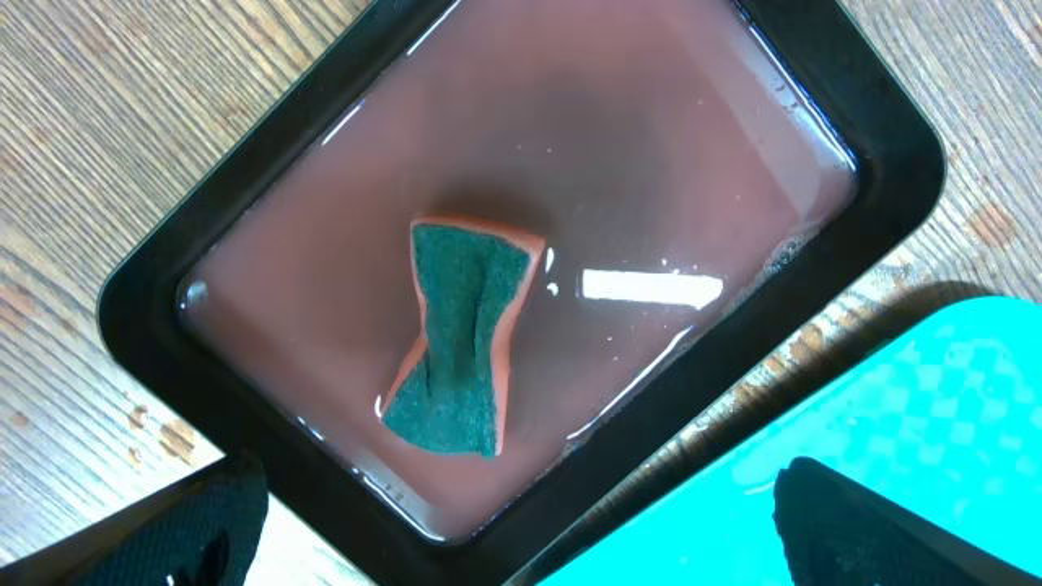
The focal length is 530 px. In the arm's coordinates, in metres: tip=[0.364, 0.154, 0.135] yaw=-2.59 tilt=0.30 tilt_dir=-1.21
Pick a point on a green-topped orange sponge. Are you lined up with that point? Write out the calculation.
Green-topped orange sponge: pixel (464, 339)
Where the gripper would land: (504, 333)
Error right in the picture ≈ -0.016 m
Error up in the picture ≈ -0.002 m
Picture right, in the arm's axes = (cos(yaw), sin(yaw)) = (cos(-2.59), sin(-2.59)) = (-0.852, -0.524)
Picture up, in the arm's axes = (-sin(yaw), cos(yaw)) = (0.524, -0.852)
Move = error right × picture right + error up × picture up = -0.016 × (-0.852, -0.524) + (-0.002) × (0.524, -0.852) = (0.013, 0.010) m
Goal = tip + move = (0.364, 0.154) + (0.013, 0.010) = (0.377, 0.164) m
Distance to move = √(0.013² + 0.010²) = 0.016 m
Lined up (within 0.02 m)? 0.016 < 0.02, so yes
